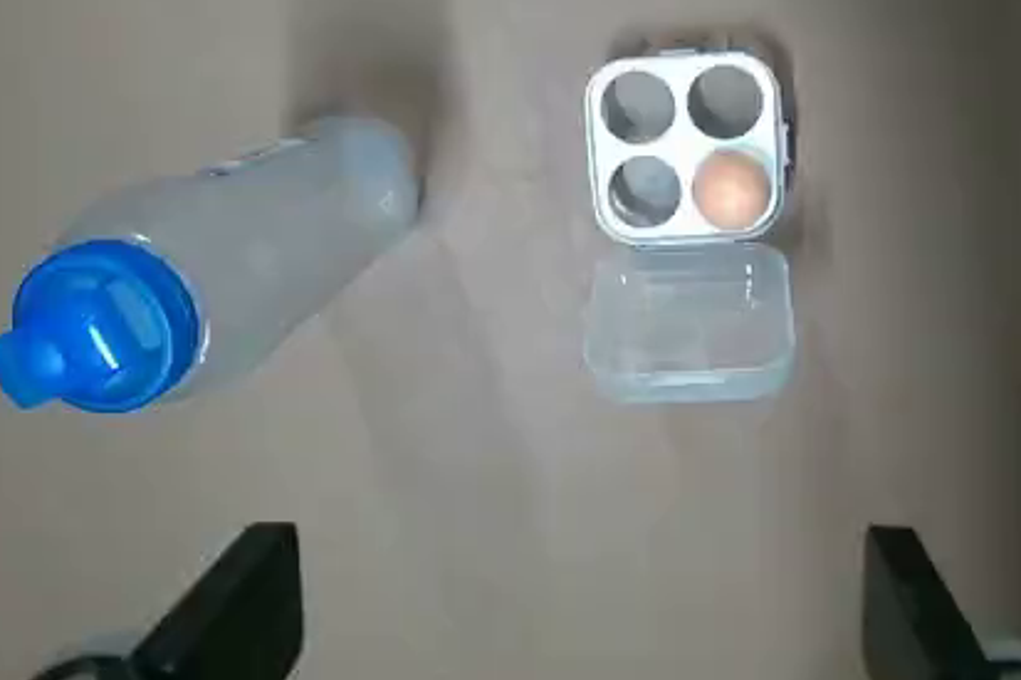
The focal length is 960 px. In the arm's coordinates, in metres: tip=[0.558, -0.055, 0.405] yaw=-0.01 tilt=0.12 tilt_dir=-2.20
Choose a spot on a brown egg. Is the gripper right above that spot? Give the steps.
Brown egg: pixel (730, 189)
Spot straight below the gripper: (684, 166)
Gap right in the picture ≈ 0.025 m
Gap up in the picture ≈ -0.010 m
Picture right, in the arm's axes = (cos(yaw), sin(yaw)) = (cos(-0.01), sin(-0.01)) = (1.000, -0.010)
Picture up, in the arm's axes = (-sin(yaw), cos(yaw)) = (0.010, 1.000)
Move = gap right · picture right + gap up · picture up = 0.025 · (1.000, -0.010) + (-0.010) · (0.010, 1.000) = (0.025, -0.010) m
Target = tip + move = (0.558, -0.055) + (0.025, -0.010) = (0.583, -0.065) m
Distance to move = √(0.025² + (-0.010)²) = 0.027 m
Lined up (within 0.02 m)? 0.027 ≥ 0.02, so no
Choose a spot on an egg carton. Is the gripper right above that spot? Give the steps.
Egg carton: pixel (666, 110)
Spot straight below the gripper: (684, 166)
Gap right in the picture ≈ -0.011 m
Gap up in the picture ≈ 0.030 m
Picture right, in the arm's axes = (cos(yaw), sin(yaw)) = (cos(-0.01), sin(-0.01)) = (1.000, -0.010)
Picture up, in the arm's axes = (-sin(yaw), cos(yaw)) = (0.010, 1.000)
Move = gap right · picture right + gap up · picture up = -0.011 · (1.000, -0.010) + 0.030 · (0.010, 1.000) = (-0.011, 0.030) m
Target = tip + move = (0.558, -0.055) + (-0.011, 0.030) = (0.547, -0.025) m
Distance to move = √((-0.011)² + 0.030²) = 0.032 m
Lined up (within 0.02 m)? 0.032 ≥ 0.02, so no
